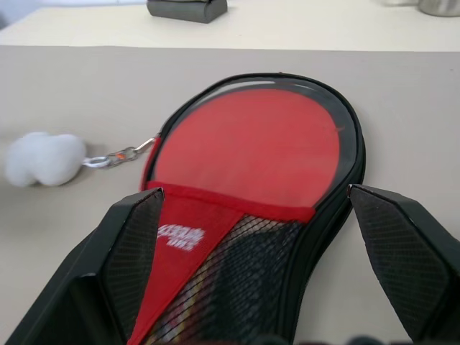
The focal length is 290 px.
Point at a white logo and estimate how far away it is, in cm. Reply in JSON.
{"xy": [184, 237], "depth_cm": 18.5}
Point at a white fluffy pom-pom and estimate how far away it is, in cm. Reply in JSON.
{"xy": [45, 158], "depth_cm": 24.1}
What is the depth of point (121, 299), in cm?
6.6
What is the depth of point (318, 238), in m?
0.183
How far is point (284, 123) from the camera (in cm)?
25.7
